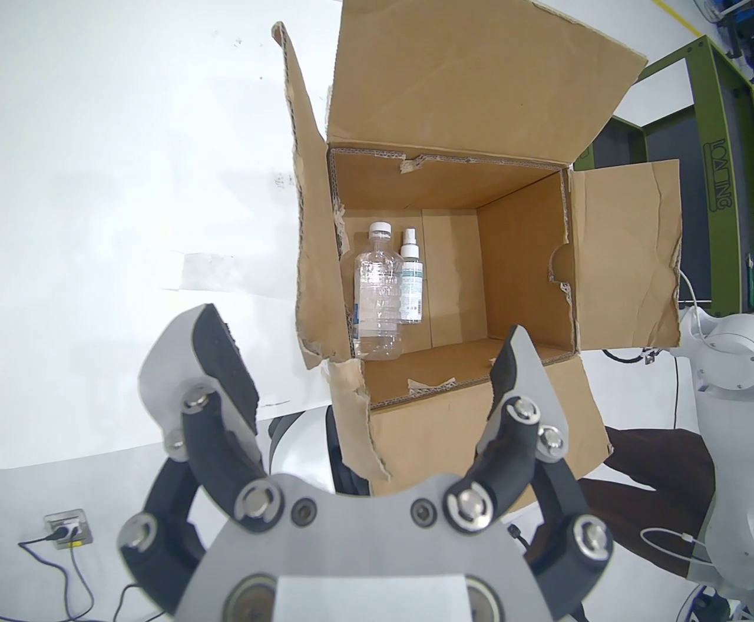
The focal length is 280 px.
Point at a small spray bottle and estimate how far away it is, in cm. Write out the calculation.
Location: (412, 273)
Endpoints: (411, 323), (412, 227)
Size in pixels = sqrt((412 - 411)^2 + (323 - 227)^2) = 96 px
Physical size ≈ 13.8 cm
Depth = focal length * physical size / size in pixels = 280 * 13.8 / 96 = 40.2 cm
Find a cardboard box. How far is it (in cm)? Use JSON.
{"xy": [462, 113], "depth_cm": 24.5}
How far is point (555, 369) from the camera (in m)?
0.326
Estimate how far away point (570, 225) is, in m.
0.339
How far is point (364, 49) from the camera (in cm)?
18.3
